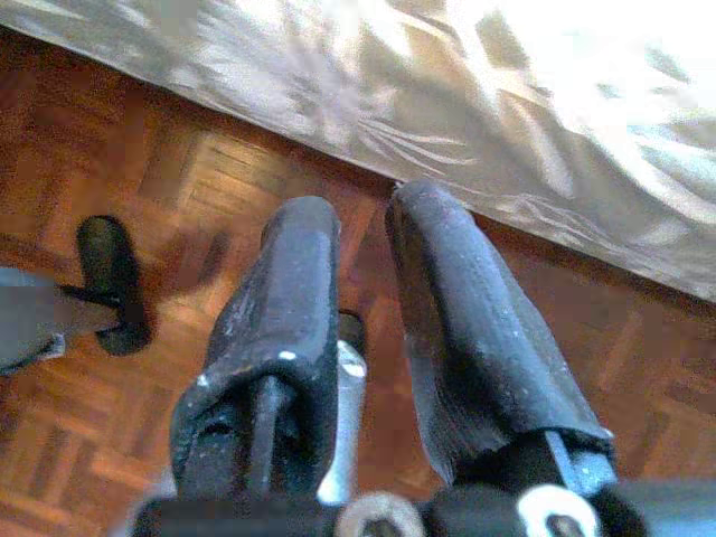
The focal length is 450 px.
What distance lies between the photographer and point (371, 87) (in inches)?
13.33

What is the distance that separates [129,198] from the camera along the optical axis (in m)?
0.666

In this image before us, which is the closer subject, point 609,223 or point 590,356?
point 609,223

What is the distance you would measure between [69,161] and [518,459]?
76.5 centimetres

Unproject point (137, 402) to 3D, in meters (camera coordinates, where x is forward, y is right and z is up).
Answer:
(0.702, -0.346, -0.217)

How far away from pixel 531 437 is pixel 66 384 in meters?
0.811

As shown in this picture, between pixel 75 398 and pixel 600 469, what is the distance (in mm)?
817

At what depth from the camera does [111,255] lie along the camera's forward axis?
64.6 cm

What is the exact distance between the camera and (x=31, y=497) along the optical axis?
71.4cm

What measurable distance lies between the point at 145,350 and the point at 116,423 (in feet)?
0.426

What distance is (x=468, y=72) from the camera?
287mm

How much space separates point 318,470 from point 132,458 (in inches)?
30.85

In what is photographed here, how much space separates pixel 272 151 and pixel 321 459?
637 millimetres

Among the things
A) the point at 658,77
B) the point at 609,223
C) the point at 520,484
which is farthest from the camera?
the point at 609,223

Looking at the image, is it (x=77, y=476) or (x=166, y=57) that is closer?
(x=166, y=57)

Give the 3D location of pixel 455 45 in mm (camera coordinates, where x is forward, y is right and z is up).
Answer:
(273, 63, 137)

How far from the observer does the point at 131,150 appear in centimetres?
65.8

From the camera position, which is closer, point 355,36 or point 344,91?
point 355,36

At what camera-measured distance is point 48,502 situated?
716 millimetres

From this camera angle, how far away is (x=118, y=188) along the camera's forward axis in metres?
0.664

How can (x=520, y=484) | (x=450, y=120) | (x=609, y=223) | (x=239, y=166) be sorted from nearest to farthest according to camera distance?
(x=520, y=484) → (x=450, y=120) → (x=609, y=223) → (x=239, y=166)

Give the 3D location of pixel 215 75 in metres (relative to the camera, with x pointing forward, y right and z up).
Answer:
(0.412, -0.130, 0.177)

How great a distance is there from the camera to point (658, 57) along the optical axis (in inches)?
10.24
